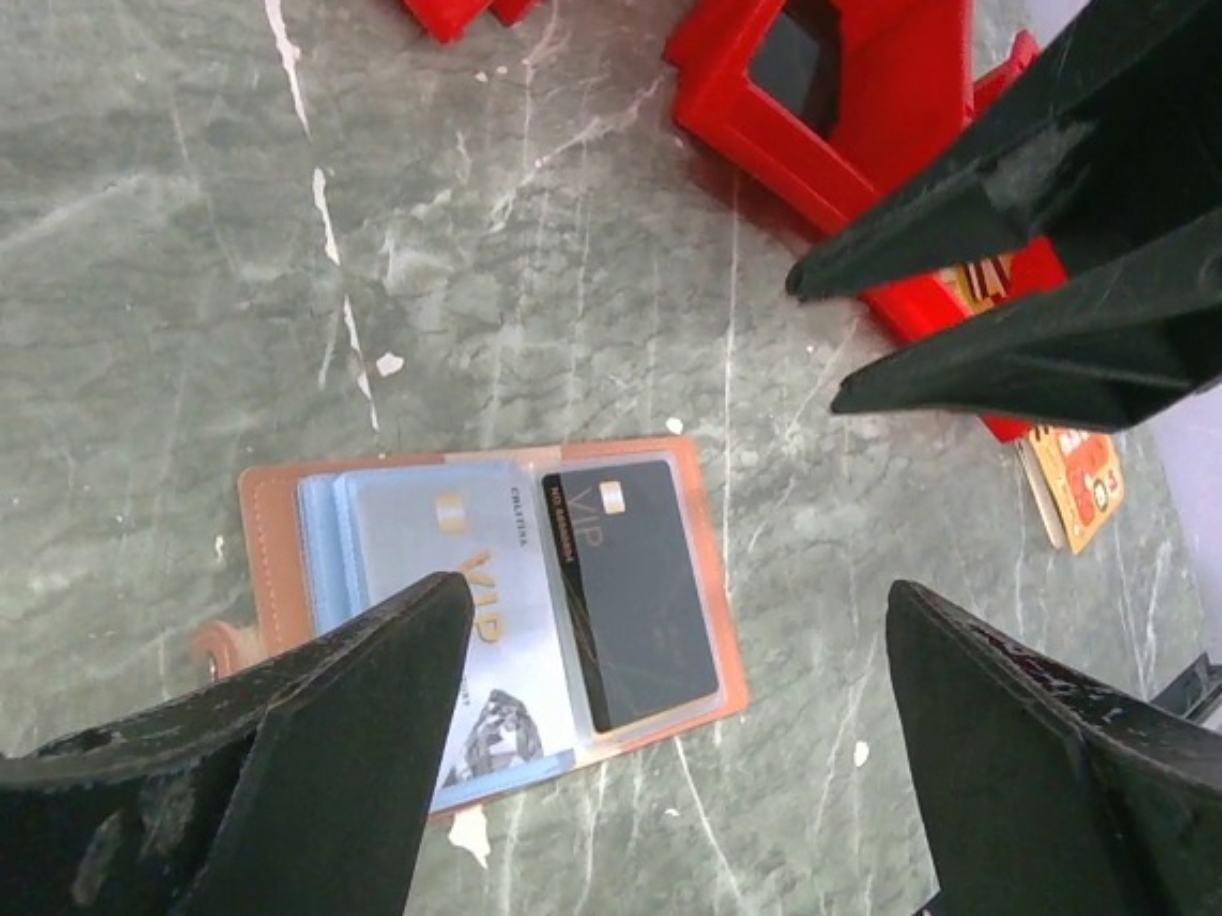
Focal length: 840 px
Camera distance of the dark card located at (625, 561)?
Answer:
Approx. 28.6 cm
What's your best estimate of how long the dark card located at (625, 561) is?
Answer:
Approx. 8.5 cm
